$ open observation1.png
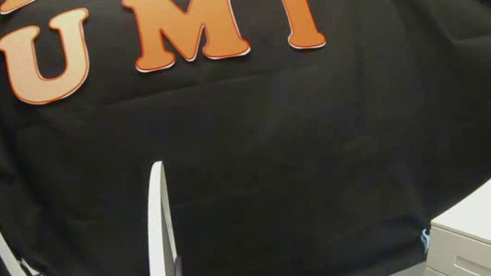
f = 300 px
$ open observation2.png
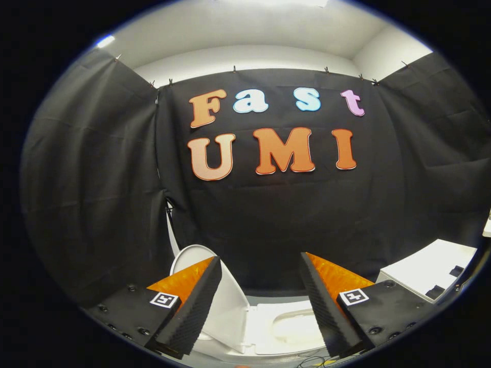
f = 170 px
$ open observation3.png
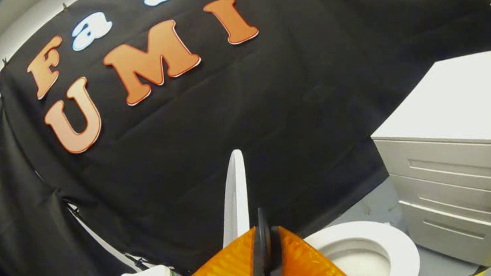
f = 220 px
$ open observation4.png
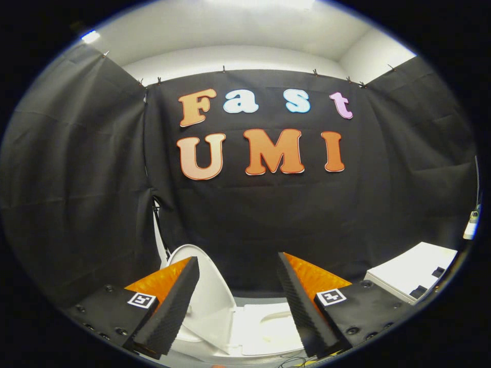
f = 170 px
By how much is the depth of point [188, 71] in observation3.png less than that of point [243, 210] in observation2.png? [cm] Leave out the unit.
17.1
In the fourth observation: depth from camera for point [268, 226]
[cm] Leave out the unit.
98.4
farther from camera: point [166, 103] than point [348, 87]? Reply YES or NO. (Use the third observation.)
NO
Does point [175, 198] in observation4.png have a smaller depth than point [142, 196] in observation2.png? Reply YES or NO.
NO
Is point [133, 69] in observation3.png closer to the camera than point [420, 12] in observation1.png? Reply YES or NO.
YES
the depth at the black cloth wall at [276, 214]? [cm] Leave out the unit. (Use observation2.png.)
97.3
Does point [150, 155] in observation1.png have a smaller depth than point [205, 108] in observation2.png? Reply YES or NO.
YES
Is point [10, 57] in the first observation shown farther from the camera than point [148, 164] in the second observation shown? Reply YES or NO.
NO
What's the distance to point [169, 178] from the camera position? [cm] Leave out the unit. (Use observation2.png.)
109.7
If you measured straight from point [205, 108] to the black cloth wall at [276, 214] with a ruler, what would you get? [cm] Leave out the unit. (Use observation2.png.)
95.2
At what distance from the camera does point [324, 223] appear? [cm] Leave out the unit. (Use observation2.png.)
93.2
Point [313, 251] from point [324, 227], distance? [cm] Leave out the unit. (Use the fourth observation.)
20.5
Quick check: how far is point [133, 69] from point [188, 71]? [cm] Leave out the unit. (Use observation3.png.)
23.8
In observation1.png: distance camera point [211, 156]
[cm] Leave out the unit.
90.3
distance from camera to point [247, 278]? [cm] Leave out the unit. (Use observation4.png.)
102.6
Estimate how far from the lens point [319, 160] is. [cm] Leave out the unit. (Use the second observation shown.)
94.1
